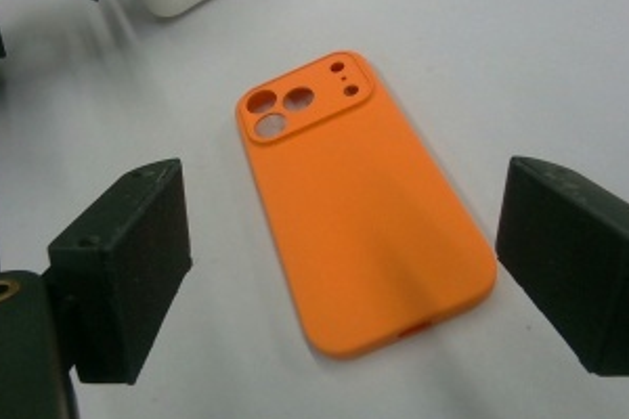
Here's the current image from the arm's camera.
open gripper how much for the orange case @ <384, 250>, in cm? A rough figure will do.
7 cm
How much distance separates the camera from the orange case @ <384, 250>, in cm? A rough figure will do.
17 cm
